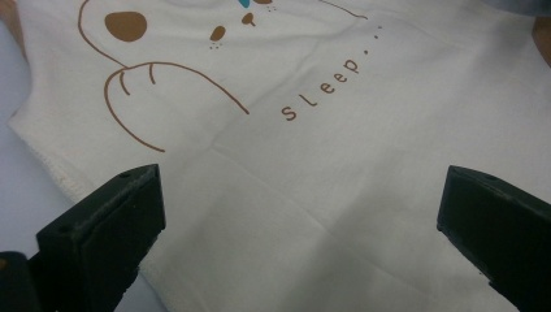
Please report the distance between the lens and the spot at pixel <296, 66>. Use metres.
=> It's 0.167 metres away.
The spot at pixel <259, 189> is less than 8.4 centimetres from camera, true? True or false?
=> false
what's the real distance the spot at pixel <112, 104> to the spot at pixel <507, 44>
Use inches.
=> Close to 10.2 inches.
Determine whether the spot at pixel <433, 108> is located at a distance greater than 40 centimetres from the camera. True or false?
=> false
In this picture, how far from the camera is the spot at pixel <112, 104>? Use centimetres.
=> The spot at pixel <112, 104> sits about 14.3 centimetres away.
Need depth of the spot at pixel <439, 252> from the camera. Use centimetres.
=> That's 12.5 centimetres.
